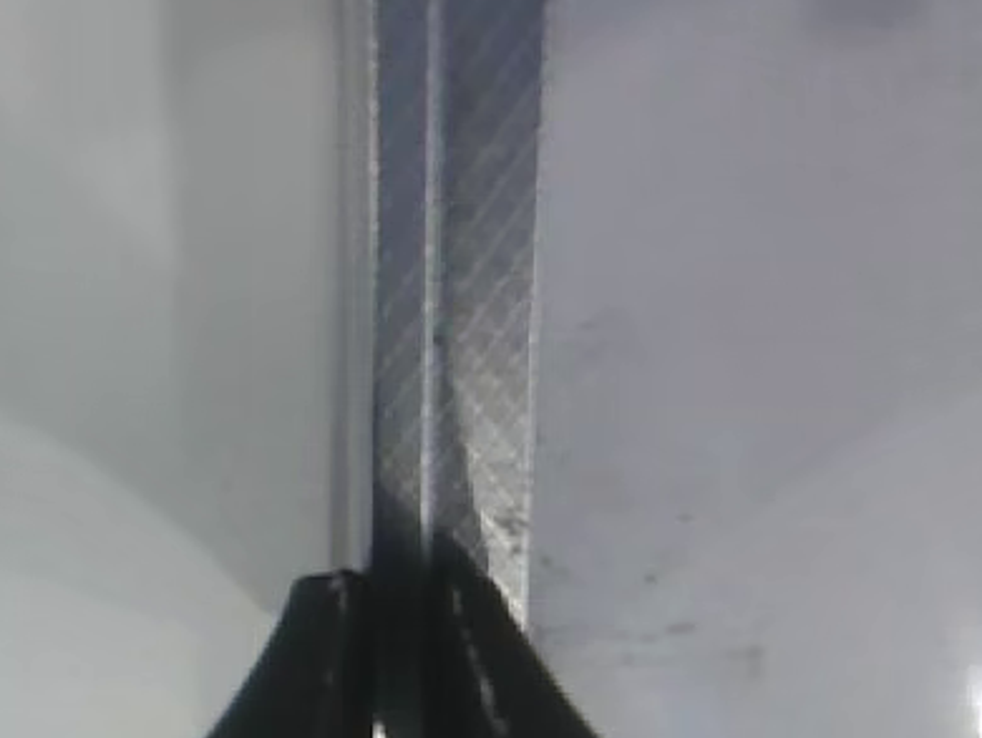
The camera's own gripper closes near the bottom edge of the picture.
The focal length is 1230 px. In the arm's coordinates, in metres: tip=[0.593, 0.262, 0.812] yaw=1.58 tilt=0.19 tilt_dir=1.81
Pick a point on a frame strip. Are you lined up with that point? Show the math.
Frame strip: pixel (399, 638)
Where the gripper would land: (350, 561)
Gap right in the image ≈ 0.002 m
Gap up in the image ≈ 0.001 m
Image right, in the arm's axes = (cos(yaw), sin(yaw)) = (cos(1.58), sin(1.58)) = (-0.009, 1.000)
Image up, in the arm's axes = (-sin(yaw), cos(yaw)) = (-1.000, -0.009)
Move = gap right × image right + gap up × image up = 0.002 × (-0.009, 1.000) + 0.001 × (-1.000, -0.009) = (-0.001, 0.002) m
New position = tip + move = (0.593, 0.262) + (-0.001, 0.002) = (0.592, 0.264) m
Distance to move = √((-0.001)² + 0.002²) = 0.002 m
Lined up (within 0.02 m)? 0.002 < 0.02, so yes
